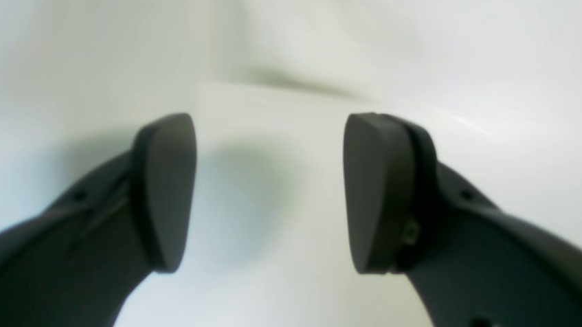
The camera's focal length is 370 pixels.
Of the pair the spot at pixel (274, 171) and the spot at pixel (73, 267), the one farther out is the spot at pixel (274, 171).
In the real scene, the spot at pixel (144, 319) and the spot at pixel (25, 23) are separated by 10.5 cm, point to point.
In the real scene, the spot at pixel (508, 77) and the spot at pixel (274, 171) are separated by 10.6 cm, point to point.
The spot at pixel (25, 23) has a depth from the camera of 11.8 cm.
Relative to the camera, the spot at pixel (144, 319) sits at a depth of 12.4 cm.
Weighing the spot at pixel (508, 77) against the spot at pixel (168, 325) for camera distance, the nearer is the spot at pixel (168, 325).
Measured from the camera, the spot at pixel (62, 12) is 12.0 cm away.
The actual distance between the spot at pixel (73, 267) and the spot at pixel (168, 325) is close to 6.7 cm.
